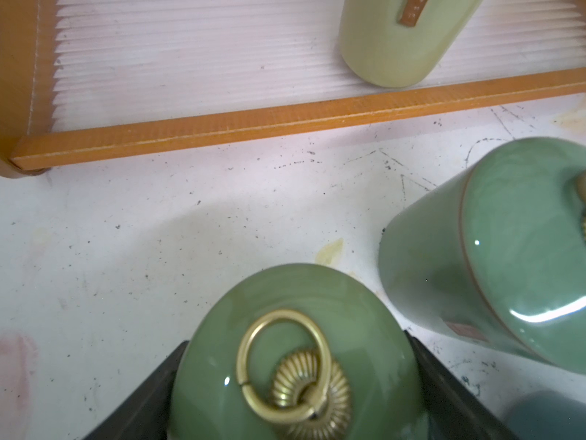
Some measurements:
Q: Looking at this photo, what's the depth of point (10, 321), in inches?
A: 5.6 inches
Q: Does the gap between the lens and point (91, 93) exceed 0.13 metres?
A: yes
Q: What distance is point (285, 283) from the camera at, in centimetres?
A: 8.4 centimetres
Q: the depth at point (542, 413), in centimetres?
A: 13.6 centimetres
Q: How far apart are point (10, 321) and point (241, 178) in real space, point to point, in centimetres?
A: 15.0 centimetres
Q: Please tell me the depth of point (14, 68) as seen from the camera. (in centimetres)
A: 14.7 centimetres
